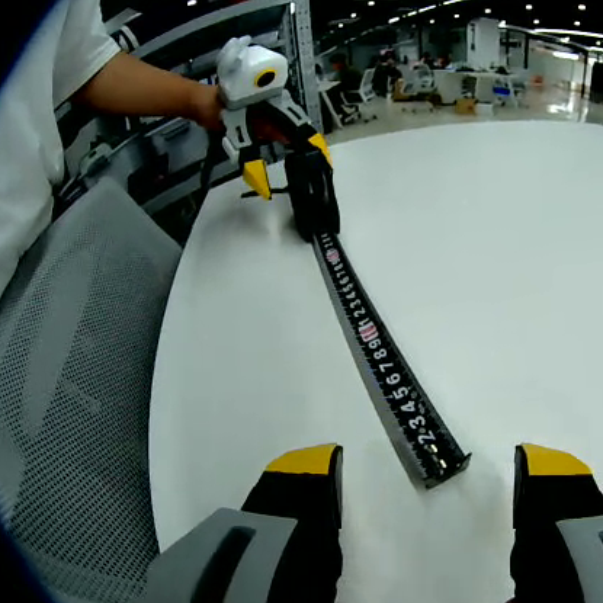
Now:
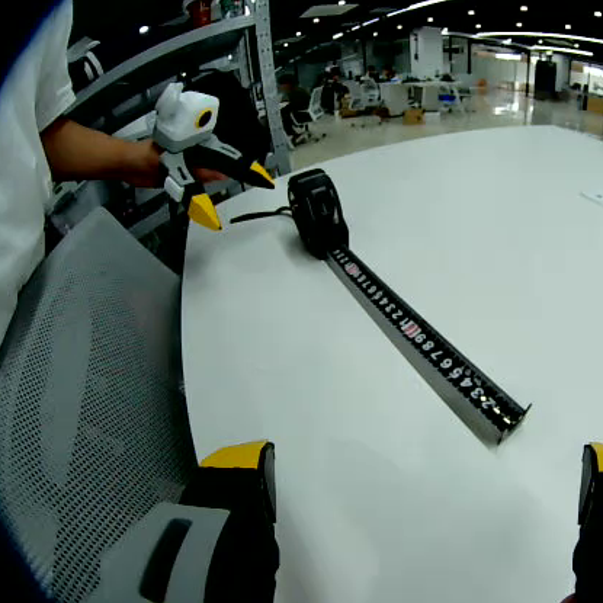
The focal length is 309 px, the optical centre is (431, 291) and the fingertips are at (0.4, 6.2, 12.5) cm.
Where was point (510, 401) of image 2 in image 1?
[452, 441]
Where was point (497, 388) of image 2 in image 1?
[440, 422]
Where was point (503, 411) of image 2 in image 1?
[441, 452]
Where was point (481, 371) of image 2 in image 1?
[427, 396]
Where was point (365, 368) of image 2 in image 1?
[312, 368]
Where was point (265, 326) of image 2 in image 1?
[237, 307]
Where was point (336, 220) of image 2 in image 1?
[326, 200]
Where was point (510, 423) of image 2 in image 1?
[445, 468]
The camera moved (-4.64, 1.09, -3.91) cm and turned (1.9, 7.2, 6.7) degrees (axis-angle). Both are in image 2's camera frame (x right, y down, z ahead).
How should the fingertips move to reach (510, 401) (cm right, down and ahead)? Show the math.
Match in image 1: (452, 441)
Lens distortion: large, but it has little effect on this depth
With the camera's turn undone = (452, 441) rotated by (-1.9, -7.2, -6.7) degrees = (431, 452)
Parallax in x = 431 − 510 = -79 px
Pixels from centre = 431 − 431 = 0 px
Depth = (focal length × move right − pixels from centre × move ahead) / parallax = (309 × (-4.64) − 0 × (-3.91)) / (-79) = (-1433.76 − 0) / (-79) = -1433.76 / (-79) = 18.1 cm
Right of the camera ≈ 5.0 cm
Down from the camera ≈ 6.9 cm
From the fingertips = (right, down, depth) − fingertips = (5.0, 6.9, 18.1) − (0.4, 6.2, 12.5) = (4.6, 0.7, 5.6) cm
Between the fingers? no
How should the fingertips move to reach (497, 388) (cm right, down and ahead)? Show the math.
Match in image 1: (440, 422)
Lens distortion: small
With the camera's turn undone = (440, 422) rotated by (-1.9, -7.2, -6.7) degrees = (417, 435)
Parallax in x = 417 − 497 = -80 px
Pixels from centre = 417 − 431 = -14 px
Depth = (focal length × move right − pixels from centre × move ahead) / parallax = (309 × (-4.64) − (-14) × (-3.91)) / (-80) = (-1433.76 − 54.74) / (-80) = -1488.5 / (-80) = 18.6 cm
Right of the camera ≈ 4.2 cm
Down from the camera ≈ 6.1 cm
From the fingertips = (right, down, depth) − fingertips = (4.2, 6.1, 18.6) − (0.4, 6.2, 12.5) = (3.8, -0.1, 6.1) cm
Between the fingers? no
